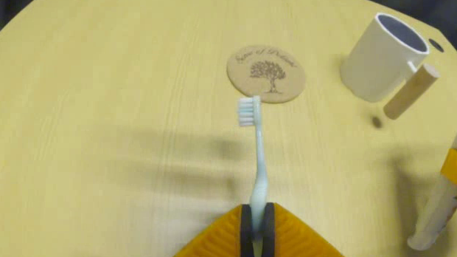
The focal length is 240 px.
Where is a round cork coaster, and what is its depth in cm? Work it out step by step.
Position in the image: (266, 71)
Endpoints: (229, 59), (303, 87)
Span in pixels = √((303 - 229)² + (87 - 59)²) = 79 px
Real span ≈ 10.2 cm
Depth = focal length × real span / span in pixels = 240 × 10.2 / 79 = 31.0 cm
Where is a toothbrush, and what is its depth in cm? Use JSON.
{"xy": [249, 104], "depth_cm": 16.6}
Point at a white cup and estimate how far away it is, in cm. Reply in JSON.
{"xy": [391, 50], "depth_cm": 22.9}
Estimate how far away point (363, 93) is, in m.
0.290
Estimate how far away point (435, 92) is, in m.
0.369
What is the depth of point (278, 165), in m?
0.222
